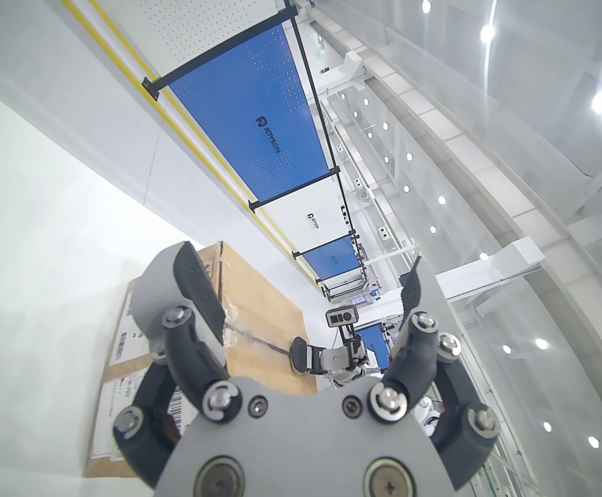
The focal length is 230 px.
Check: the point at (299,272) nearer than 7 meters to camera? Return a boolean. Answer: True
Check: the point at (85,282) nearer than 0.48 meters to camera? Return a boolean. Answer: True
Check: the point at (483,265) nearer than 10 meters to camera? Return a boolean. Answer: True
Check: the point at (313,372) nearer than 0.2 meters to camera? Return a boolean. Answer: False
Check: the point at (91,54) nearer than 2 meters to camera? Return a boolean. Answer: True
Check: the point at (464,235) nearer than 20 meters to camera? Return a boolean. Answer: True
